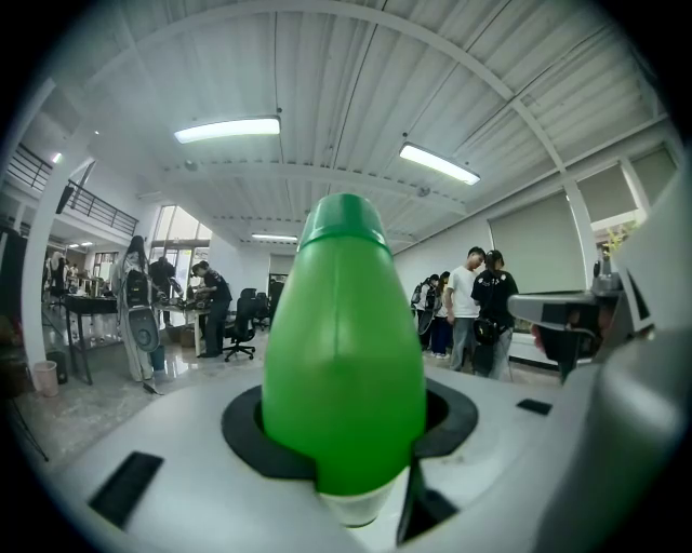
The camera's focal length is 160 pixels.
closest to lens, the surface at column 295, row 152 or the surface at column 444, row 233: The surface at column 295, row 152.
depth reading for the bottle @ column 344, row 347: 0.3 ft.
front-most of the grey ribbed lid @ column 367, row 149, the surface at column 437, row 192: No grey ribbed lid visible.
